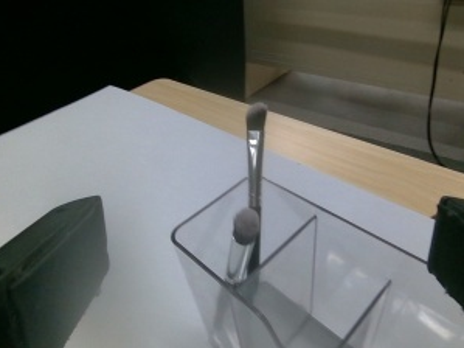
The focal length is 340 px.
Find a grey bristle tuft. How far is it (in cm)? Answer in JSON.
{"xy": [247, 219], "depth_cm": 10.0}
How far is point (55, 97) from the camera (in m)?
0.833
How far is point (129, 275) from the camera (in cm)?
26.8
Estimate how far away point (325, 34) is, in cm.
136.9
